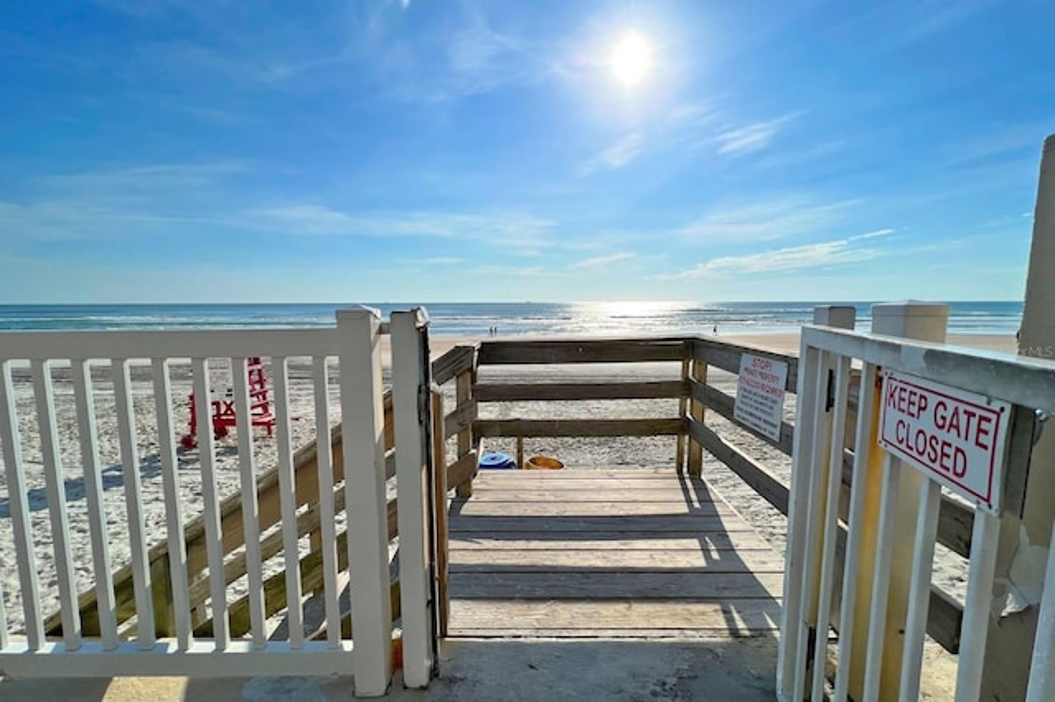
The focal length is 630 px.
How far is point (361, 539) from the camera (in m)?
2.14
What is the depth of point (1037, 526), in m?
1.46
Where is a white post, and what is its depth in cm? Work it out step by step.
Location: (909, 483)
Endpoints: (892, 697), (912, 302)
Size in pixels = √((912 − 892)² + (697 − 302)²) = 396 px
Real size ≈ 115.2 cm
Distance = focal length × real size ÷ size in pixels = 630 × 115.2 ÷ 396 = 183.3 cm
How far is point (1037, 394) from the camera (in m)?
1.10
